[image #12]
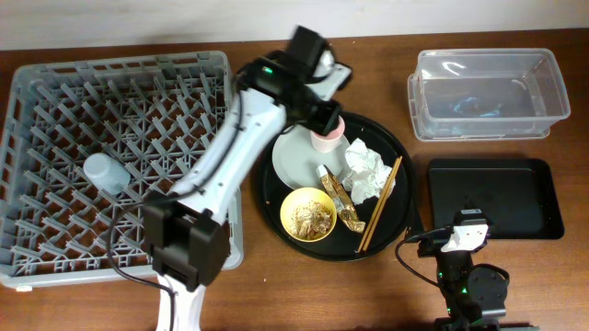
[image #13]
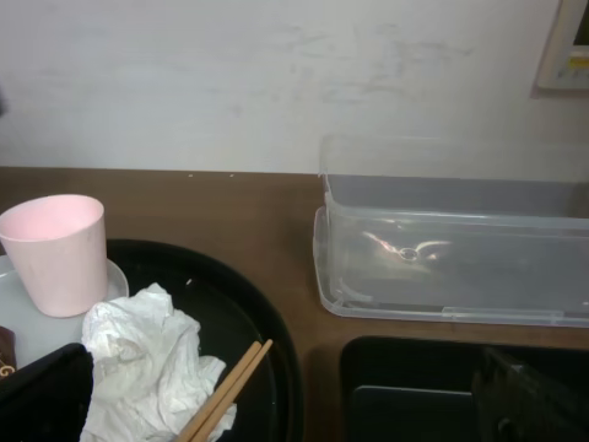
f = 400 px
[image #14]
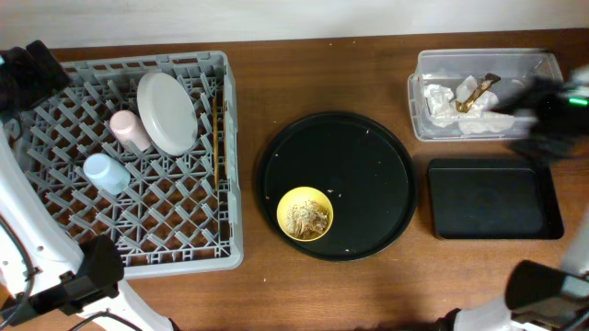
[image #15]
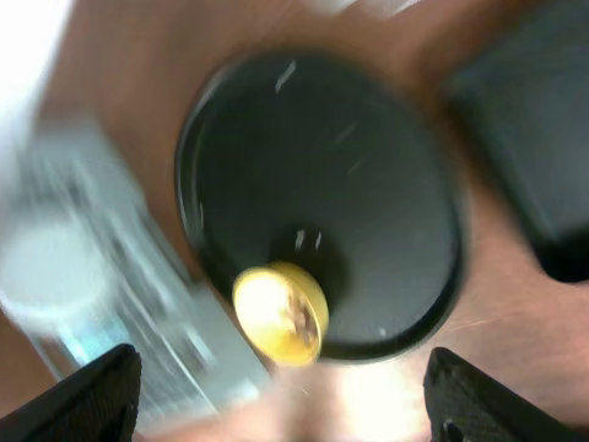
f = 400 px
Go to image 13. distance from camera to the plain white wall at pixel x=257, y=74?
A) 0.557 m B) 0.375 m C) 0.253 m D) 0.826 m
A) 0.557 m
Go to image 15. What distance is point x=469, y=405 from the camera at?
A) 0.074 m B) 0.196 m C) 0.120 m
A) 0.074 m
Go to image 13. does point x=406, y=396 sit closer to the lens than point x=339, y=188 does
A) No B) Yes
B) Yes
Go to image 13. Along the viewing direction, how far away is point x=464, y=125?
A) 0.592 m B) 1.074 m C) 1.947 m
A) 0.592 m
